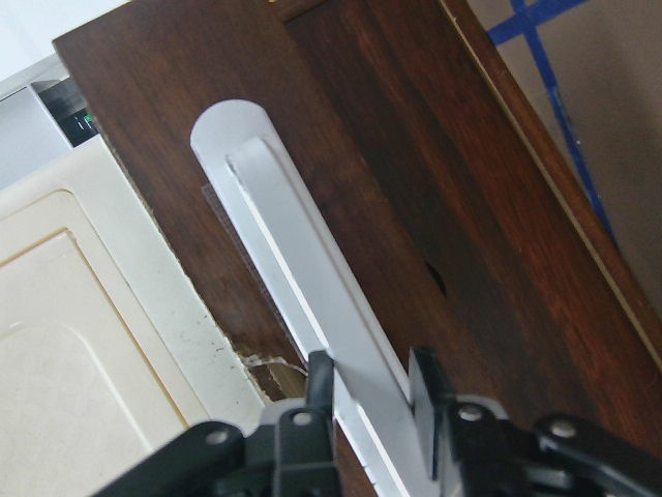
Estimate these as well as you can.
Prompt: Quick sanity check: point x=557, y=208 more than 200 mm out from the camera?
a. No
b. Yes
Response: b.

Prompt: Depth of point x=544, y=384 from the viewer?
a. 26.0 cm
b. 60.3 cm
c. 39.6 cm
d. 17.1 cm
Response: a.

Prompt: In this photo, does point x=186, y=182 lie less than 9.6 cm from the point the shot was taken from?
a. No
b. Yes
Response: a.

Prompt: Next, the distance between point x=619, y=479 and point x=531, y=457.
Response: 1.8 cm

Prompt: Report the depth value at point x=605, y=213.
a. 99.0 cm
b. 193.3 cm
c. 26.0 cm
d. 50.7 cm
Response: c.

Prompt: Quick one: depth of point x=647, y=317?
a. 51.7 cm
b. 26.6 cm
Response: b.

